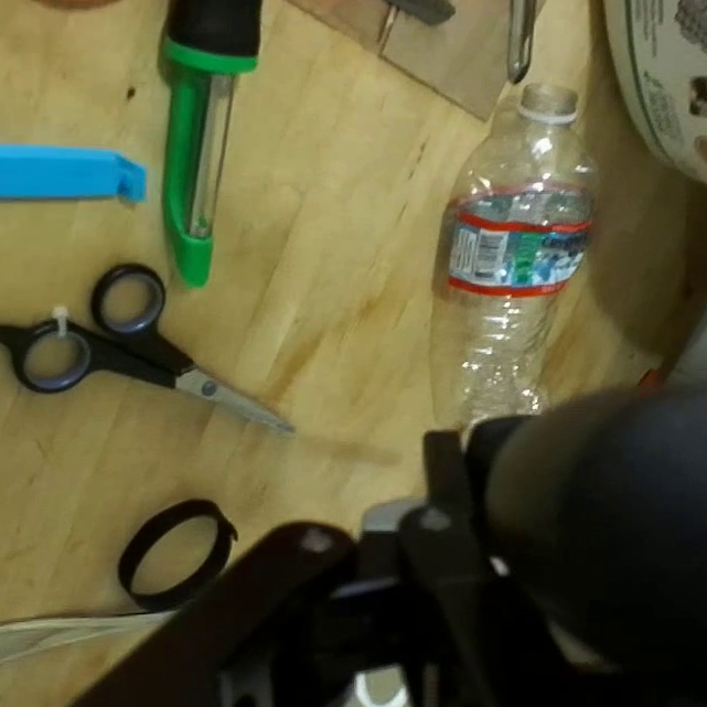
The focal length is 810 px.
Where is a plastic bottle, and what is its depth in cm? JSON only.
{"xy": [524, 189], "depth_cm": 37.7}
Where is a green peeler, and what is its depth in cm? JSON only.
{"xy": [211, 42], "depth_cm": 25.2}
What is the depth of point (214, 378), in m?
0.351
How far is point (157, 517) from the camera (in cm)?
37.4
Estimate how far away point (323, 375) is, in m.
0.404
